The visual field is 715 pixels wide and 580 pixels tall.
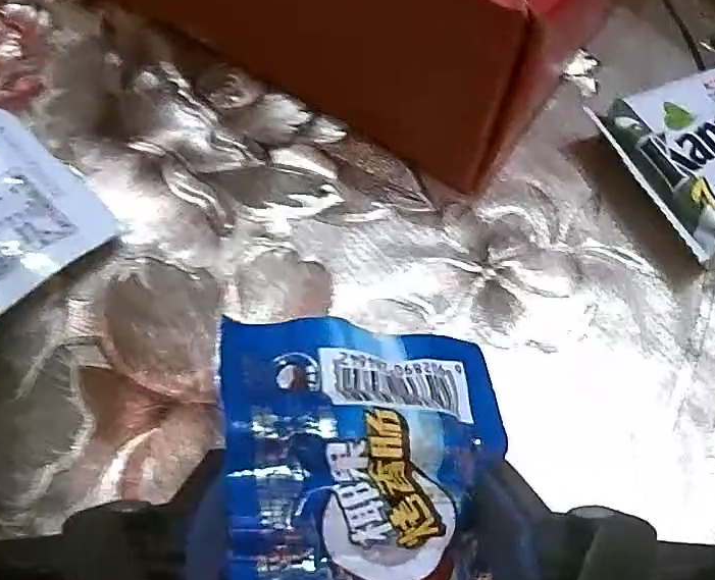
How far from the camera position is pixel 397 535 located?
0.434 feet

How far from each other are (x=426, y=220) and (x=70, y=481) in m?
0.118

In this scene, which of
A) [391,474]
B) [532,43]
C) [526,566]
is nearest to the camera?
[526,566]

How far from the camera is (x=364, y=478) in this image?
0.449 ft

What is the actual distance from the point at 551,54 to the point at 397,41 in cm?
4.5

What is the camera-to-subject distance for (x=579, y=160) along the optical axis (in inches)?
8.93

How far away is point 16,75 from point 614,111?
19.3cm

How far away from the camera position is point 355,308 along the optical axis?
19.8 cm

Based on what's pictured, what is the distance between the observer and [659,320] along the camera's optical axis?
7.94 inches

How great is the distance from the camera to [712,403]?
7.47 inches

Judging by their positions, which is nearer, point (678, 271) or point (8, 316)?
point (8, 316)

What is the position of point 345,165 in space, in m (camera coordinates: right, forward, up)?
(-0.004, 0.219, 0.036)

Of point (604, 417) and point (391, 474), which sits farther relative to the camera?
point (604, 417)

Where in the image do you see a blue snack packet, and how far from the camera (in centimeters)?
(363,507), 13.4 centimeters

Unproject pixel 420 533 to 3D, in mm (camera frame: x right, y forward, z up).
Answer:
(12, 133, -44)

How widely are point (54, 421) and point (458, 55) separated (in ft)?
0.442

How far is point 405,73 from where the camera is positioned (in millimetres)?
193

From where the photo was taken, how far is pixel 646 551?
0.269ft
